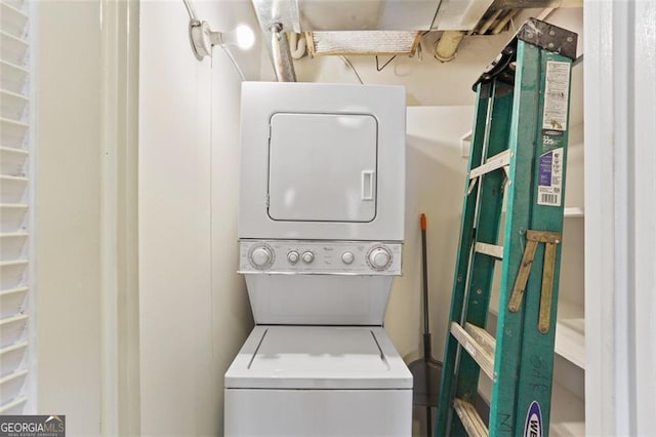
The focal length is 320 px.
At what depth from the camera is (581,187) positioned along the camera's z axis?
1.48 metres

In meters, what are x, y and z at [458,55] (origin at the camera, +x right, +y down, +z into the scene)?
(0.93, -1.15, 2.31)

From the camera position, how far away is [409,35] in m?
1.99

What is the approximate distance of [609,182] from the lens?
526mm

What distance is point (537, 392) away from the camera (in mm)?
1061

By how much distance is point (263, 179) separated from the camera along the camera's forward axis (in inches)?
60.4

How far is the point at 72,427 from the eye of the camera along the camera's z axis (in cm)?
69

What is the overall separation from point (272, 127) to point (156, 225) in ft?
2.60

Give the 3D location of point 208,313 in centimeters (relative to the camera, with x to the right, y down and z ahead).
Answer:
(-51, 40, 137)

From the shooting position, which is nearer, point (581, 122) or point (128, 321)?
point (128, 321)

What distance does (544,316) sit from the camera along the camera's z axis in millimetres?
1062

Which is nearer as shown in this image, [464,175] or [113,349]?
[113,349]

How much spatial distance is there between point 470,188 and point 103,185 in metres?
1.43

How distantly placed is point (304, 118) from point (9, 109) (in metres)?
1.08

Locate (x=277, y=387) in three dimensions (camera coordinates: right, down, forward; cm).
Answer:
(-18, 59, 114)

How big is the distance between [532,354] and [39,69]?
152 centimetres

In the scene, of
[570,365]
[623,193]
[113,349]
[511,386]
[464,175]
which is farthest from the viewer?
[464,175]

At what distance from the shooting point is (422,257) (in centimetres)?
201

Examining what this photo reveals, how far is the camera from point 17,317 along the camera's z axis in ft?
2.07

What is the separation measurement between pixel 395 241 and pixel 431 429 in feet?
4.01

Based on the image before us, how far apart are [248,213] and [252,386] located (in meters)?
0.74

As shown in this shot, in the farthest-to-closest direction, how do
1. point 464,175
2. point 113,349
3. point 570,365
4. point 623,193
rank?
1. point 464,175
2. point 570,365
3. point 113,349
4. point 623,193

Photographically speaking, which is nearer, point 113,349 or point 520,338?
point 113,349
